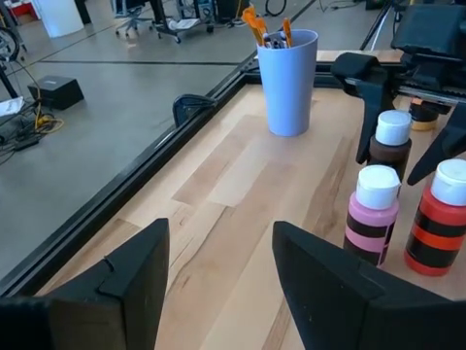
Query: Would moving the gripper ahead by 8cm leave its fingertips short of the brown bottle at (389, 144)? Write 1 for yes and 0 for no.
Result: 1
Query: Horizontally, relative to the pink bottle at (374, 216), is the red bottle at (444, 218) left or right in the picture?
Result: right
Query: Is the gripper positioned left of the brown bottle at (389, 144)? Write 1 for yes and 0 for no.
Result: 1
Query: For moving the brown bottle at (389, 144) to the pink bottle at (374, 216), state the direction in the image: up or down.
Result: down
